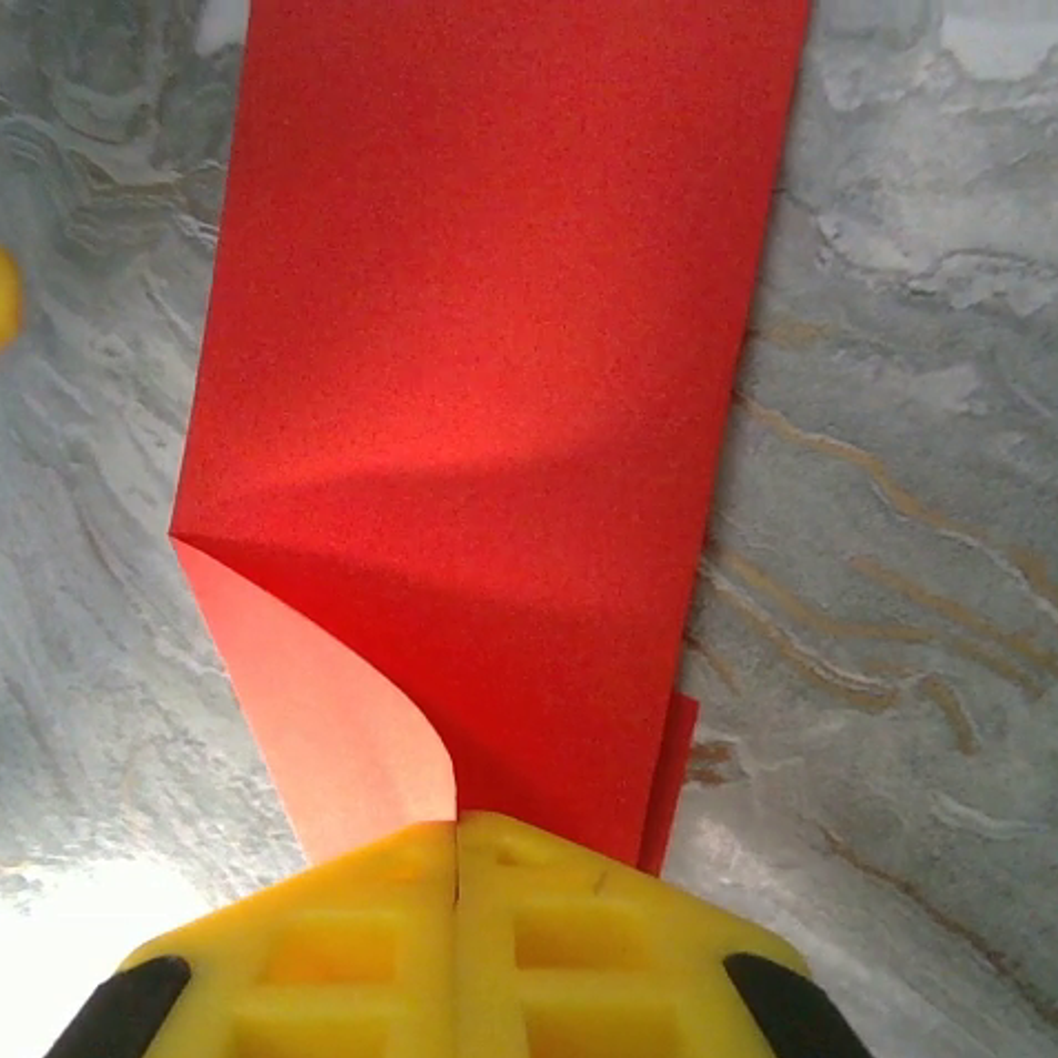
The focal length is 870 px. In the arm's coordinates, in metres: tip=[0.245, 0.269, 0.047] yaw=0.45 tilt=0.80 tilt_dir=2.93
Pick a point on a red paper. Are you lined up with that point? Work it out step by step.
Red paper: pixel (500, 200)
Where the gripper would land, going straight down: (588, 800)
Gap right in the image ~ -0.011 m
Gap up in the image ~ 0.083 m
Image right, in the arm's axes = (cos(yaw), sin(yaw)) = (cos(0.45), sin(0.45)) = (0.900, 0.435)
Image up, in the arm's axes = (-sin(yaw), cos(yaw)) = (-0.435, 0.900)
Move = gap right * image right + gap up * image up = -0.011 * (0.900, 0.435) + 0.083 * (-0.435, 0.900) = (-0.046, 0.070) m
Target = tip + move = (0.245, 0.269) + (-0.046, 0.070) = (0.199, 0.339) m
Distance to move = sqrt((-0.046)**2 + 0.070**2) = 0.084 m
Lined up (within 0.02 m)? 0.084 >= 0.02, so no
